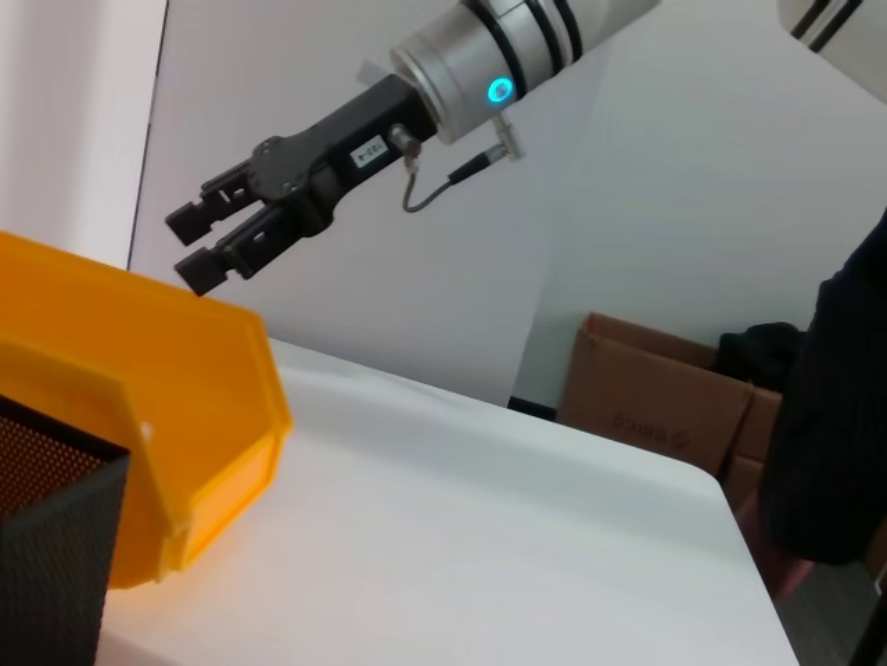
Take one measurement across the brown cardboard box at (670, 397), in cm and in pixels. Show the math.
Real size ≈ 56.2 cm
Edges: (572, 364), (741, 421)
Apparent size = √((741 − 572)² + (421 − 364)²) = 178 px
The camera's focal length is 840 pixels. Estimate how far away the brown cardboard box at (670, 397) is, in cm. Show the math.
Depth = focal length × real size / apparent size = 840 × 56.2 / 178 = 265.2 cm
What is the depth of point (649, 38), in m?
2.81
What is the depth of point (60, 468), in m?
0.34
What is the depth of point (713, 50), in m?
2.81
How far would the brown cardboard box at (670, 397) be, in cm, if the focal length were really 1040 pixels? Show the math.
Depth = focal length × real size / apparent size = 1040 × 56.2 / 178 = 328.4 cm
